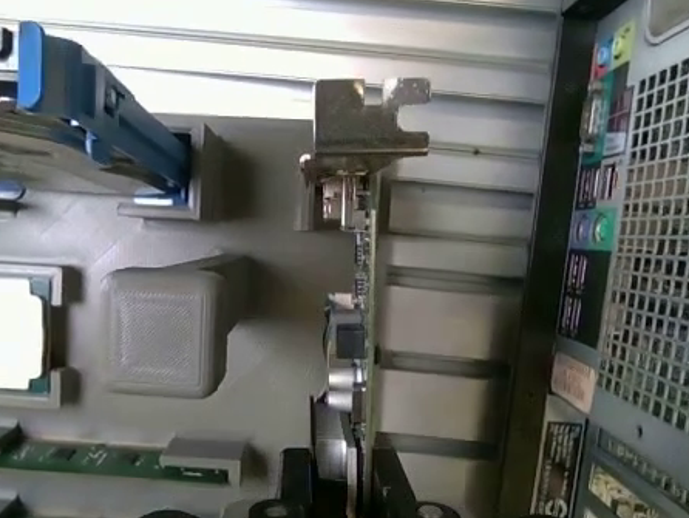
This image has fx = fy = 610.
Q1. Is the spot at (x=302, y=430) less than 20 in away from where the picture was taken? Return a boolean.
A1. true

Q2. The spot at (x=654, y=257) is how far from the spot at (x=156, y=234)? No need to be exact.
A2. about 8 in

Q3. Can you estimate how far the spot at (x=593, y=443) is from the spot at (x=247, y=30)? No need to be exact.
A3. about 9 in

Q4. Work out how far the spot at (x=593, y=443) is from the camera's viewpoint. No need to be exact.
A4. about 10 in

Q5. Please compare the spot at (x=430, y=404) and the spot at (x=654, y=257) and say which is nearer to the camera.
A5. the spot at (x=654, y=257)

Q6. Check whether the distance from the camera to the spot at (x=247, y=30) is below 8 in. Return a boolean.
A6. false

